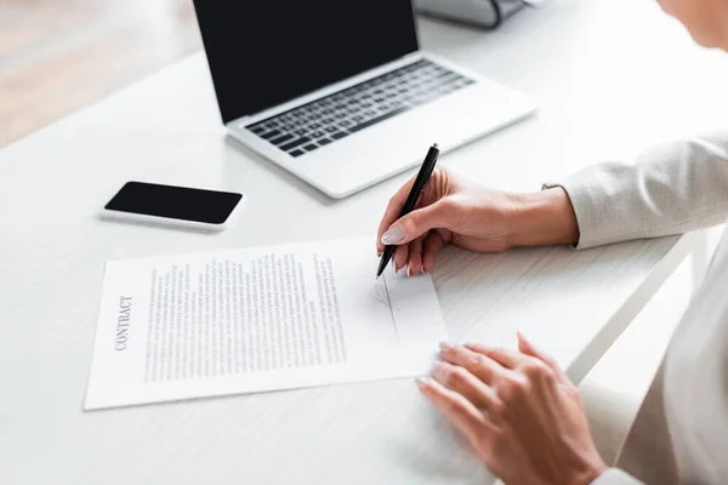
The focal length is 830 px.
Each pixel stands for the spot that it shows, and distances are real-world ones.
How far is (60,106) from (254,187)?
6.37 ft

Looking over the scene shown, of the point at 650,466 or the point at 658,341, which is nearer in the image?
the point at 650,466

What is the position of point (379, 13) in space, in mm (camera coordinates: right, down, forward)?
(21, -322, 1172)

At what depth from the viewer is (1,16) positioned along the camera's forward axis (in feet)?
10.9

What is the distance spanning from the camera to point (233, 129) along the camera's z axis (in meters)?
1.08

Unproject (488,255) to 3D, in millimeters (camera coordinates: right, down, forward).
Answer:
(131, 13, 876)

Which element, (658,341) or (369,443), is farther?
(658,341)

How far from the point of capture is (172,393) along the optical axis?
72cm

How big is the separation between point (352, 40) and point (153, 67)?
189 centimetres

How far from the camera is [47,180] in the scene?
40.6 inches

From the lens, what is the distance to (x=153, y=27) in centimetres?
319

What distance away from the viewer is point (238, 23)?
1043 millimetres

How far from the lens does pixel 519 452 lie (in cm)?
66

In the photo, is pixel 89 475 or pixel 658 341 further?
pixel 658 341

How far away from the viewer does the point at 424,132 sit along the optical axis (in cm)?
107

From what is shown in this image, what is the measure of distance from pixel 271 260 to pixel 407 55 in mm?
485

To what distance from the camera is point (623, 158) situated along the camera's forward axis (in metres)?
1.01

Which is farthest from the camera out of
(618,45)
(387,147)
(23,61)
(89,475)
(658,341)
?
(23,61)

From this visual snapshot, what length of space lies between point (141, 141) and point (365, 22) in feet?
1.14

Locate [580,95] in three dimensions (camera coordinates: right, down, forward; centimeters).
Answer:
(30, -20, 115)

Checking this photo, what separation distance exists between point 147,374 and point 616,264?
0.47m

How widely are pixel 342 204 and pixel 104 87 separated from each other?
6.75ft

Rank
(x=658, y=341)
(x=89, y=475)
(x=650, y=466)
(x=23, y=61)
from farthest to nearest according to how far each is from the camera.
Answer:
1. (x=23, y=61)
2. (x=658, y=341)
3. (x=650, y=466)
4. (x=89, y=475)
